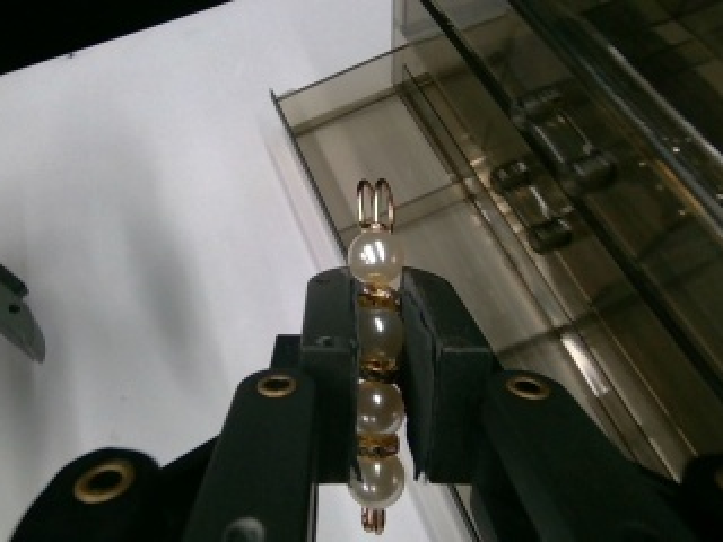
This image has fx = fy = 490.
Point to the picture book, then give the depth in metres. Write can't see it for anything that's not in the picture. can't see it
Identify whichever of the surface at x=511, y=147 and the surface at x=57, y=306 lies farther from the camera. surface at x=57, y=306
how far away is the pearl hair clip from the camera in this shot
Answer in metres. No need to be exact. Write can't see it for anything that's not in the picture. 0.09
